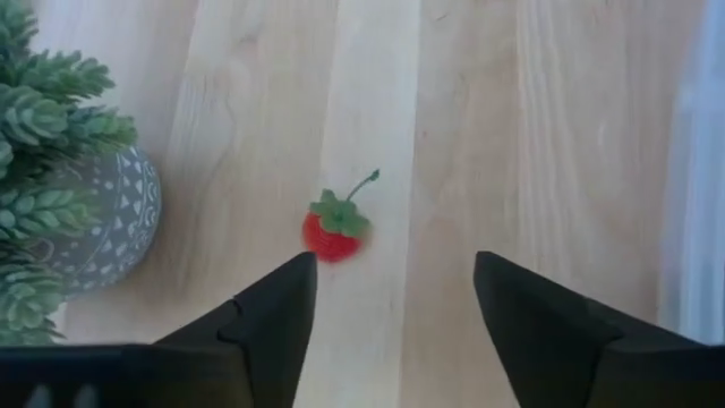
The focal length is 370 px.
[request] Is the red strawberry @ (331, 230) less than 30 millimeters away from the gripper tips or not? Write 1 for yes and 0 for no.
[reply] 0
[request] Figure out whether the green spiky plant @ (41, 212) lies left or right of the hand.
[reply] Left.
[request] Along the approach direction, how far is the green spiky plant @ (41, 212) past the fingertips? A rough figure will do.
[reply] About 10 millimeters.
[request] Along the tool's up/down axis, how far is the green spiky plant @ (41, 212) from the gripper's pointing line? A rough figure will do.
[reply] Up 15 millimeters.
